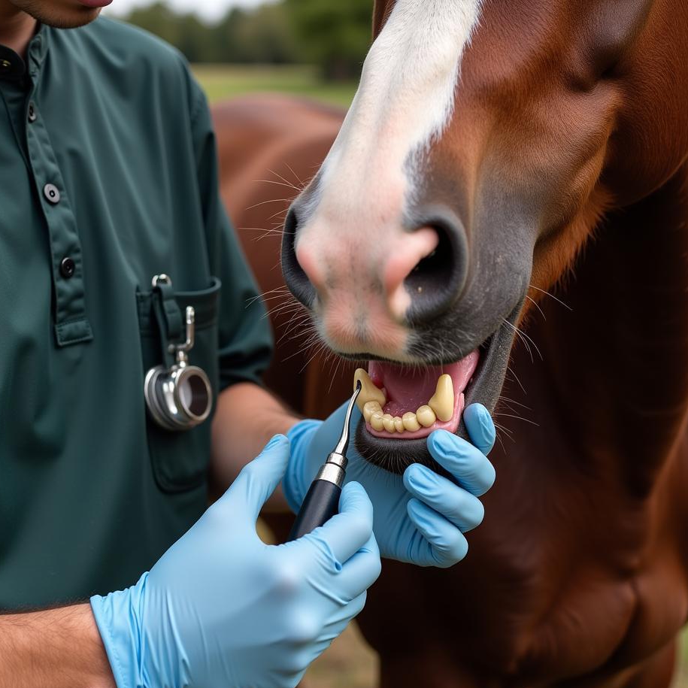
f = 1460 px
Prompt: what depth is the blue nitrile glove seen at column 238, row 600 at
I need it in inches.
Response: 36 in

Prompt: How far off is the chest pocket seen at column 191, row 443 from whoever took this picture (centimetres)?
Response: 114 cm

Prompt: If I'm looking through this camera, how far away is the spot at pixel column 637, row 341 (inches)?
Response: 43 in

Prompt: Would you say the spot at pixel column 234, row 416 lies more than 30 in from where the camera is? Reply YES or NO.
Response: YES

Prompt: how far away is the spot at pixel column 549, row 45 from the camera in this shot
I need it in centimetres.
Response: 88 cm

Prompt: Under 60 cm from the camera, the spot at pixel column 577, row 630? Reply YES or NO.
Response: NO

